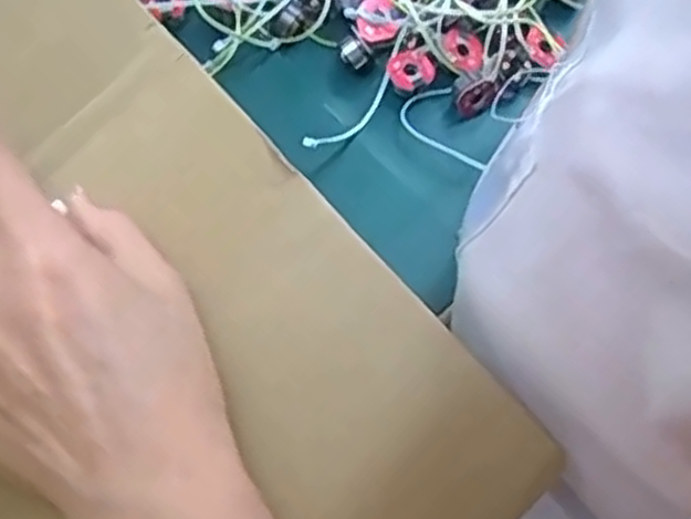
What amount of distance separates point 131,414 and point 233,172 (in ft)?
0.315

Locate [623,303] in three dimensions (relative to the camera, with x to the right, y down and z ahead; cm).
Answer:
(6.2, 1.0, 18.9)

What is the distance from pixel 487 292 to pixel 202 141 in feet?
0.376

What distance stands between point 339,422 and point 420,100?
0.182 metres

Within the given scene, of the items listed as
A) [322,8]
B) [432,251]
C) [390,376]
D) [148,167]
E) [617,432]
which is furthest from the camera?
[322,8]

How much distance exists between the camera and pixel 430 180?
1.210ft

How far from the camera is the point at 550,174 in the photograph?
208 mm

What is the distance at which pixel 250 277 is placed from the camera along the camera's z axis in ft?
0.881

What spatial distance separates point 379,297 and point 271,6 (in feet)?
0.596

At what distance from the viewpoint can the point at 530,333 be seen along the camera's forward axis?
24.5cm

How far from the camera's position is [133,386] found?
0.764 feet

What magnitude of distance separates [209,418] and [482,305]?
0.090 metres

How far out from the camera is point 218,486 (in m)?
0.234

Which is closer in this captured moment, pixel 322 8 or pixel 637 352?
pixel 637 352

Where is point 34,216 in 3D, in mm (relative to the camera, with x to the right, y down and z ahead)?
(-87, -12, 240)

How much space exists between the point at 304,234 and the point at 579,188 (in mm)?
105

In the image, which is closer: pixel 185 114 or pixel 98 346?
pixel 98 346

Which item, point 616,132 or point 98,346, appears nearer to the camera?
point 616,132

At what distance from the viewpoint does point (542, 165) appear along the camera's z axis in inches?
8.42

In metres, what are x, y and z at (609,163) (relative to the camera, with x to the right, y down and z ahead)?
(0.056, -0.020, 0.179)

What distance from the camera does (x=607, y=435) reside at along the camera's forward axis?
229 millimetres

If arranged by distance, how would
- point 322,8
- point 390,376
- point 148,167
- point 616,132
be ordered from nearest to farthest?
point 616,132 < point 390,376 < point 148,167 < point 322,8

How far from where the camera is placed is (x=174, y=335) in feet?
0.810
